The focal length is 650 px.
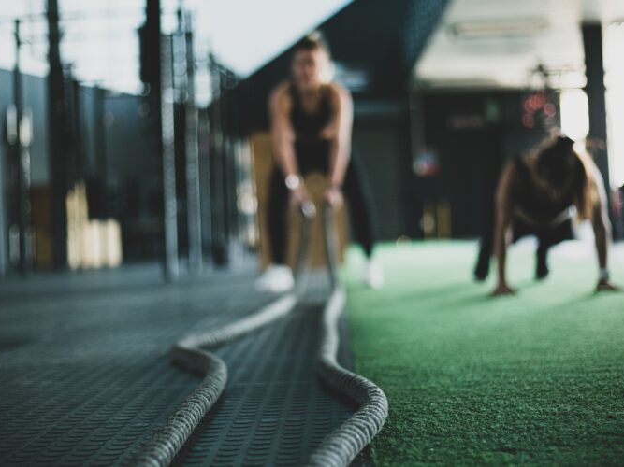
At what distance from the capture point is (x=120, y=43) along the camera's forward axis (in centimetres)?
637

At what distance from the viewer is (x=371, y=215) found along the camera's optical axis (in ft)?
11.8

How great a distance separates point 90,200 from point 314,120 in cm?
524

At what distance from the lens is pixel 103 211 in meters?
8.21

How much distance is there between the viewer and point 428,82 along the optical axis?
13.3 meters

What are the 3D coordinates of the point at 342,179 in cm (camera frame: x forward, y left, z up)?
(359, -17, 29)

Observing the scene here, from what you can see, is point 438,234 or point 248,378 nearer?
point 248,378

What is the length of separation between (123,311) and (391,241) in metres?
11.7

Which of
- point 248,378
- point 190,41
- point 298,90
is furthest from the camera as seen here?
point 190,41

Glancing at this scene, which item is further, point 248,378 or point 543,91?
point 543,91

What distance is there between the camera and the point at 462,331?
6.52 ft

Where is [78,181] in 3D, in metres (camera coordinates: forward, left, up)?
(7.17, 2.57, 0.57)

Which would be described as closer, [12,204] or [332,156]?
[332,156]

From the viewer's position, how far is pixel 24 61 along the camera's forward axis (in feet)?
22.6

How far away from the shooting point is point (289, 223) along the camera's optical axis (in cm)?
515

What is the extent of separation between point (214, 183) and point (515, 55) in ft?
20.7

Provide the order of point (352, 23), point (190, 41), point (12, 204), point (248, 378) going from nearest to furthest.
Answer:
1. point (248, 378)
2. point (190, 41)
3. point (12, 204)
4. point (352, 23)

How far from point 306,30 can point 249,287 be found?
10.5 m

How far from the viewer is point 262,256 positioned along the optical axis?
195 inches

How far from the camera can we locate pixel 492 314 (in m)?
2.33

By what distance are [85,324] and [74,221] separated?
203 inches

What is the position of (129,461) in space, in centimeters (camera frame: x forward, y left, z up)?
(84, 23, -29)

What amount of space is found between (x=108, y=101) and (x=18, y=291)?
26.6ft
